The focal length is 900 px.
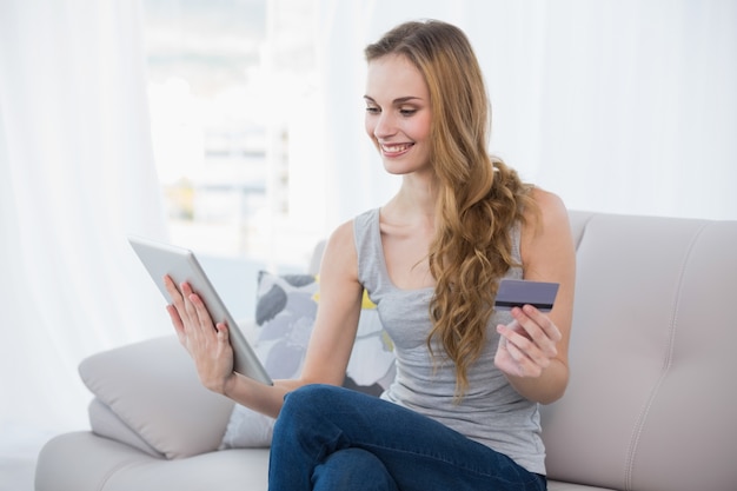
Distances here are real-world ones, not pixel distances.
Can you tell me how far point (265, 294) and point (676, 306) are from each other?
102 cm

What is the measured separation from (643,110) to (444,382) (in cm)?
119

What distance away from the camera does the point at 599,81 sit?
8.61ft

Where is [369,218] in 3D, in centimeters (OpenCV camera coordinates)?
(0, -6, 200)

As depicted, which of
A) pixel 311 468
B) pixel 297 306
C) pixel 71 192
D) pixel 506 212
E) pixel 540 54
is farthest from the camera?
pixel 71 192

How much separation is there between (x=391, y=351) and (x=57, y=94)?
87.3 inches

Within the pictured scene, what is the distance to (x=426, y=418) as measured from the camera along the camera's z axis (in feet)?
5.21

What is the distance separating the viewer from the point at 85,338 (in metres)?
3.71

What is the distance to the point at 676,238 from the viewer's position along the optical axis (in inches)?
77.5

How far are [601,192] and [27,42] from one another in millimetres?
2430

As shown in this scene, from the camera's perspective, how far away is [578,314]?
198cm

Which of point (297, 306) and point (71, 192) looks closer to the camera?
point (297, 306)

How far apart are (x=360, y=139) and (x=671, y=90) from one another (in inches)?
43.4

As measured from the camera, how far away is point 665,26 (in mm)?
2514

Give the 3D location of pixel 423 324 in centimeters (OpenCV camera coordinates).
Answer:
(11, 16, 179)

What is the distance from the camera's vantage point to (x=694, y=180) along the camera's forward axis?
2500 millimetres

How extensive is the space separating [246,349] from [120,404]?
25.1 inches

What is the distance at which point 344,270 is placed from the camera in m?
1.96

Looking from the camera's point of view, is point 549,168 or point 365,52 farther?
point 549,168

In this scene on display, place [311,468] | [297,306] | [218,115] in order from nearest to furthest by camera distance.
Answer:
[311,468]
[297,306]
[218,115]

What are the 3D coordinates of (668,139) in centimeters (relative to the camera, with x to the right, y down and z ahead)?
(85, -30, 254)

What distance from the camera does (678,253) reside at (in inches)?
76.4

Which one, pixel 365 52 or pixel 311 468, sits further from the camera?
pixel 365 52
